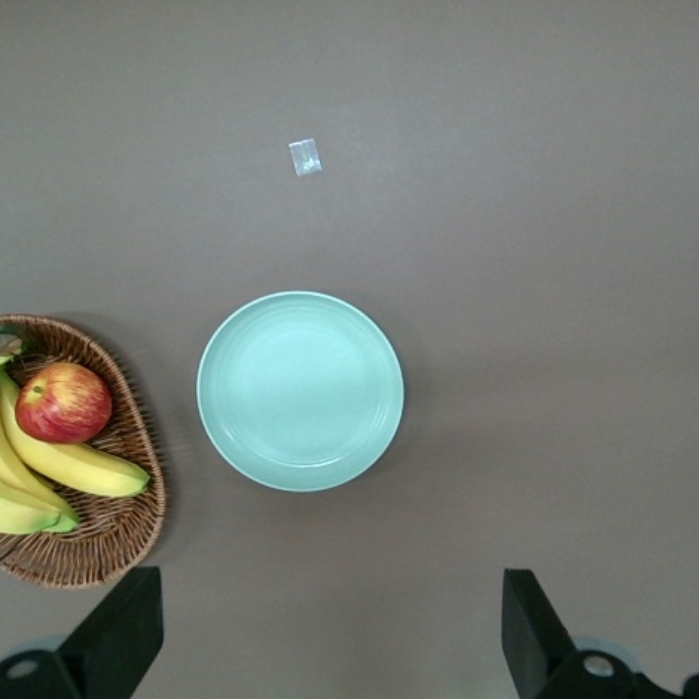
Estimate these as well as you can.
The distance from the fingertips to the red-yellow apple is 42.6 centimeters.
The forward offset of the plate located at x=301, y=390 from the gripper's fingertips along the tool axis is 41.2 centimeters.
Seen from the wrist camera, the plate located at x=301, y=390 is offset from the fingertips by 5.9 centimeters to the left.
